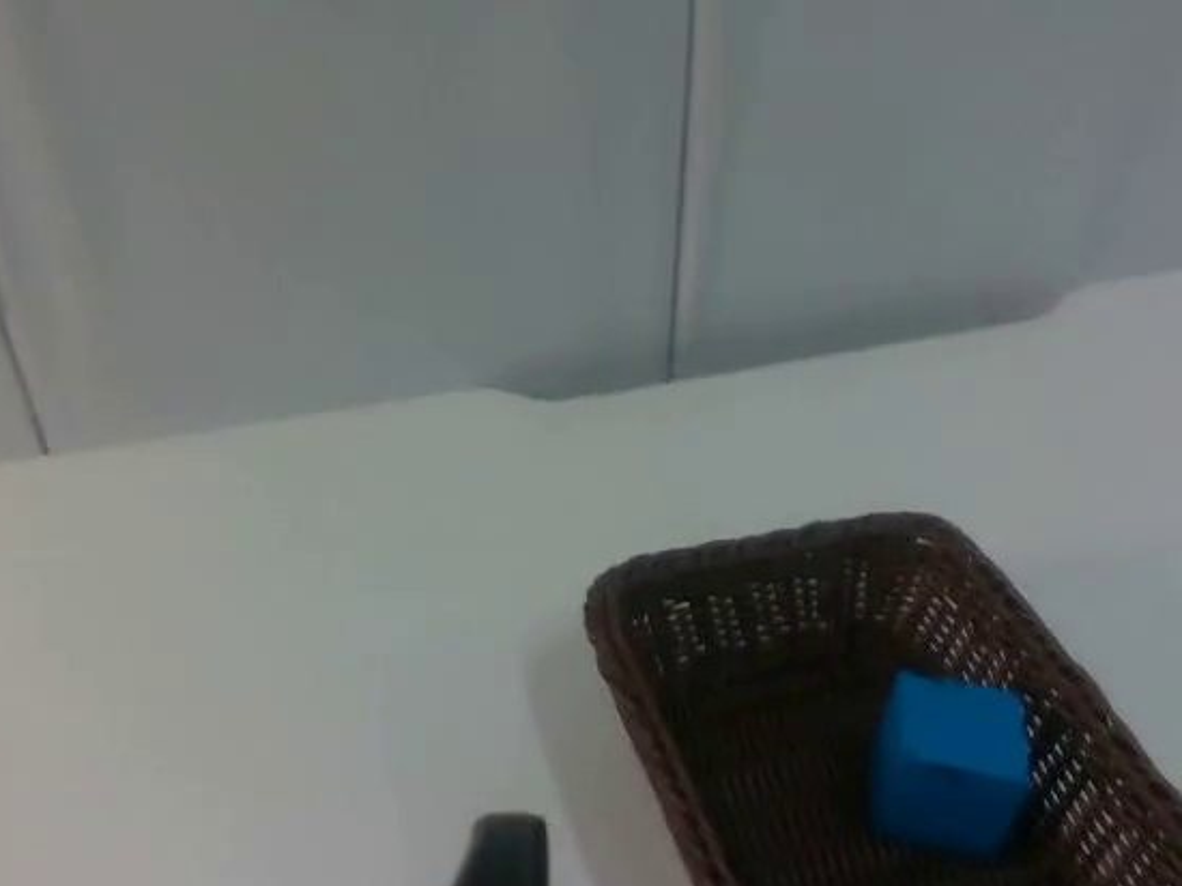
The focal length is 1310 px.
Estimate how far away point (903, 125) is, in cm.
79.1
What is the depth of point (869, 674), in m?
0.641
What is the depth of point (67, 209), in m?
0.700
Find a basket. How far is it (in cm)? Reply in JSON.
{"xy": [748, 654], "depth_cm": 63.8}
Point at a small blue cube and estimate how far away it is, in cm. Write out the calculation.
Position in the image: (950, 758)
Edges: (937, 846), (968, 685)
Apparent size = √((968 - 937)² + (846 - 685)²) = 164 px
Real size ≈ 6.8 cm
Depth = focal length × real size / apparent size = 1310 × 6.8 / 164 = 54.3 cm
